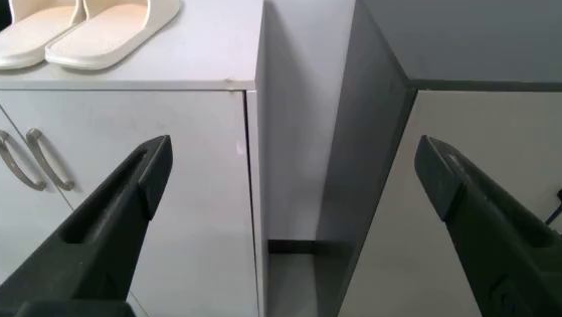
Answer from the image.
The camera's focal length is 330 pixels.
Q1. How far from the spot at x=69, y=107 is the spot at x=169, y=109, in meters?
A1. 0.123 m

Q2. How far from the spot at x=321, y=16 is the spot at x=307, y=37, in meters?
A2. 0.049 m

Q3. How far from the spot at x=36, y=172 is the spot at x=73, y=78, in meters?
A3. 0.216 m

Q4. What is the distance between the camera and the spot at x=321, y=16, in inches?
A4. 25.7 in

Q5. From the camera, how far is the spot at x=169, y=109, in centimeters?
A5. 40.7 cm

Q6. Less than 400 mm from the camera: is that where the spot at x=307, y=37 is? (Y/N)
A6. N

